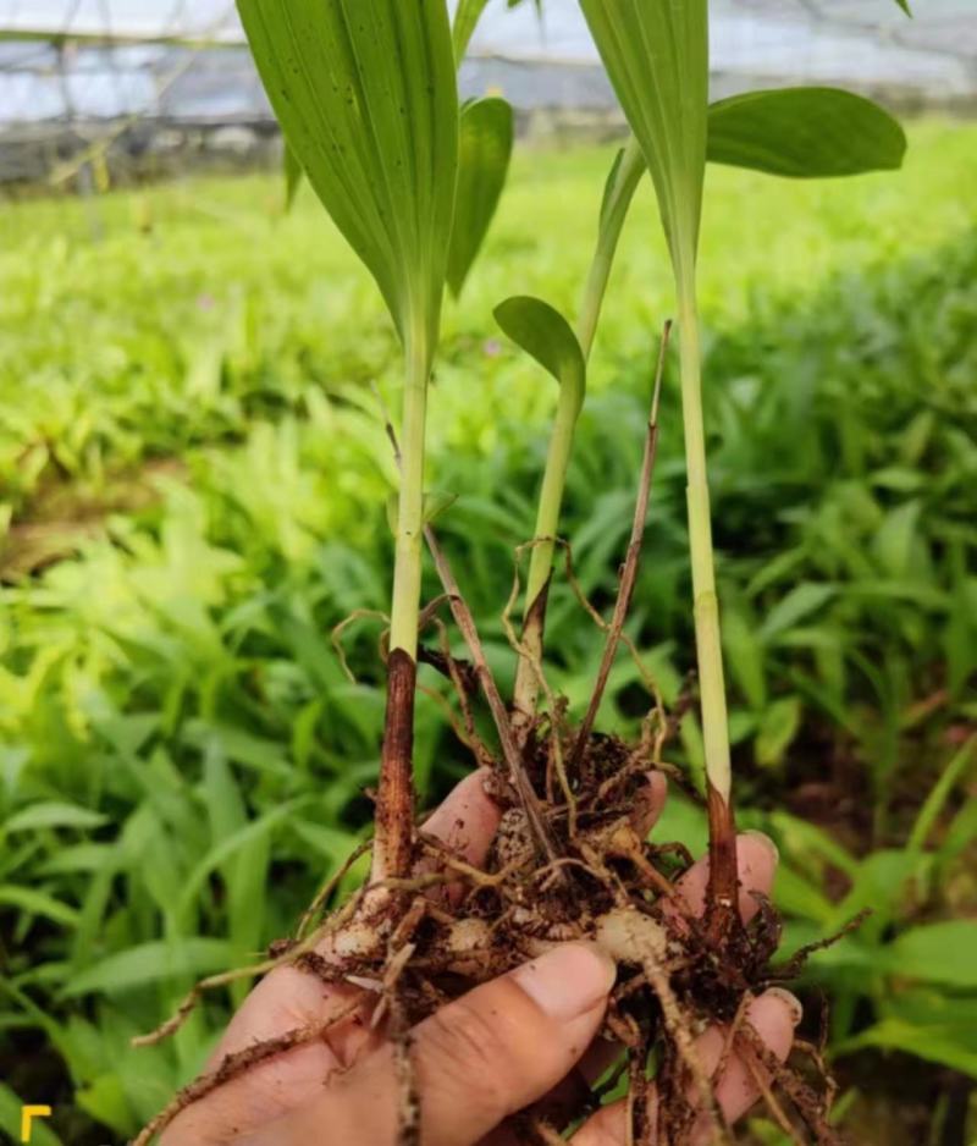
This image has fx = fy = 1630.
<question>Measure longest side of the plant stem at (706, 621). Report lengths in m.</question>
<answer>0.118</answer>
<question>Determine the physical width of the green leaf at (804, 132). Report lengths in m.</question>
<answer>0.017</answer>
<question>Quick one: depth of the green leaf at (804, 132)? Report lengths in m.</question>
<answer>0.321</answer>
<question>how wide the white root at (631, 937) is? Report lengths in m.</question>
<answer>0.009</answer>
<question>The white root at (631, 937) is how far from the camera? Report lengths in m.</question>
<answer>0.284</answer>
